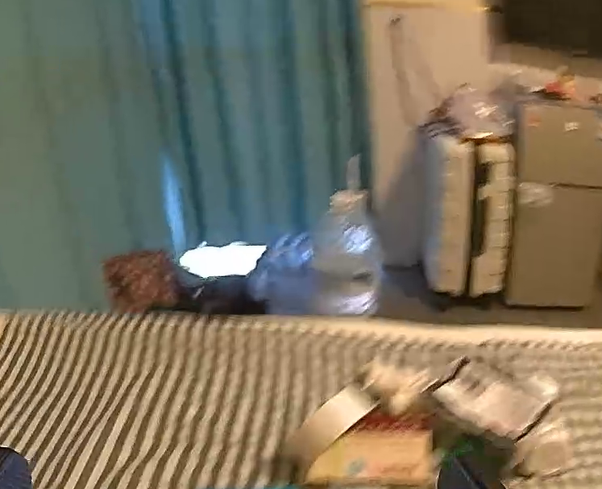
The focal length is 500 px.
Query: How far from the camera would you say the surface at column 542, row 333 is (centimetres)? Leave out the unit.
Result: 59.7
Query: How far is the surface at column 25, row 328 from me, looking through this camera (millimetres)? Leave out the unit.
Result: 620
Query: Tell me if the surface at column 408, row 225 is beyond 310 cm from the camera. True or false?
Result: False.
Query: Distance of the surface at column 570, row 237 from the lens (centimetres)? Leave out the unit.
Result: 170.4
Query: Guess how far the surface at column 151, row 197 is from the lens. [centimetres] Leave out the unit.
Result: 208.2
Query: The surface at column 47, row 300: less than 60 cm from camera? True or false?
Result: False.
